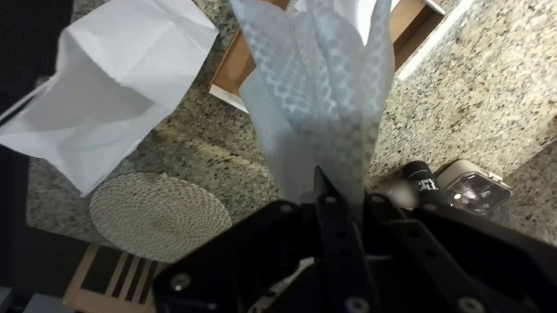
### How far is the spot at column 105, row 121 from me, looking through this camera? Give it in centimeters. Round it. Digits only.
47

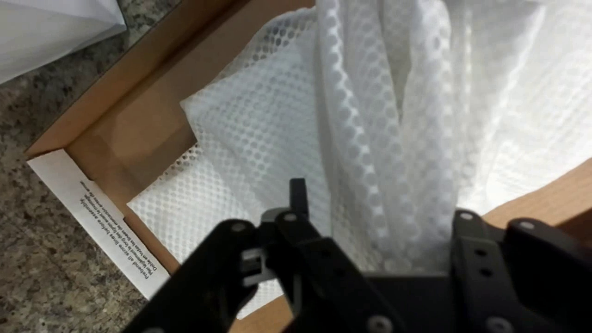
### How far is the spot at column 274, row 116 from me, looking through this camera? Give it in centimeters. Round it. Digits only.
21

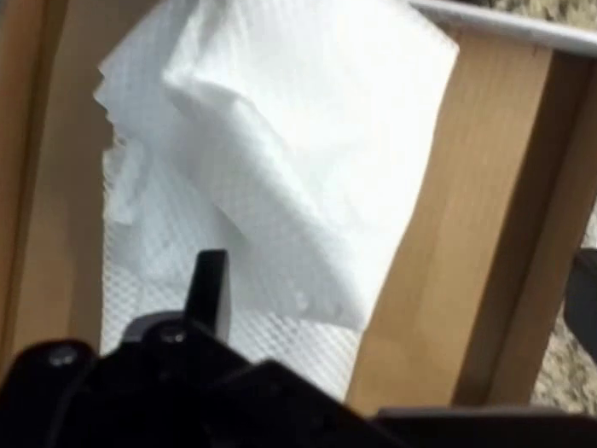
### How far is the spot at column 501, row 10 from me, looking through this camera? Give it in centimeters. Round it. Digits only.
36

